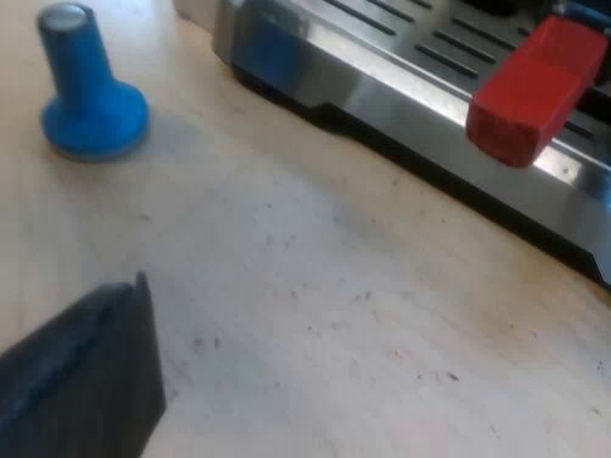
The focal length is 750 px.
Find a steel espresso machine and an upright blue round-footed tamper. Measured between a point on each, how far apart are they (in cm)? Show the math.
Steel espresso machine: at (403, 104), depth ~ 34.8 cm
Upright blue round-footed tamper: at (88, 91), depth ~ 35.5 cm
Difference in the image plane ~ 14.8 cm
Depth difference = 35.5 - 34.8 = 0.7 cm
Distance = sqrt(difference in the image plane**2 + depth difference**2) = sqrt(14.8**2 + 0.7**2) = 14.8 cm
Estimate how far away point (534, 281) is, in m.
0.34
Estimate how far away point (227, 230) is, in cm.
34.9
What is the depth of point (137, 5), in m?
0.47
